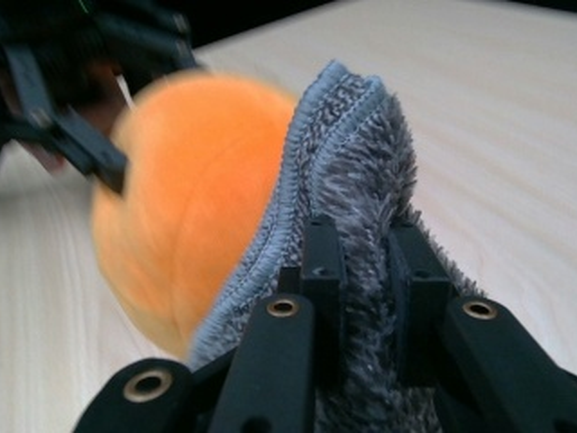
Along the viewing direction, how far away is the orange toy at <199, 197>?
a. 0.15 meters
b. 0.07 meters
a
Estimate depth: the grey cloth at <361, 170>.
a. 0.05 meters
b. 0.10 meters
b
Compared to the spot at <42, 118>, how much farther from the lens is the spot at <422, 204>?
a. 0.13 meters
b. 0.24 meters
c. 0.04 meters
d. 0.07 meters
d
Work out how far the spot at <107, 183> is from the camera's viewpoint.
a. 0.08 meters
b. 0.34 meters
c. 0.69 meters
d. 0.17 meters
d
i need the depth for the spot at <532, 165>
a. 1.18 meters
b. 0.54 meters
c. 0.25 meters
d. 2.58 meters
c
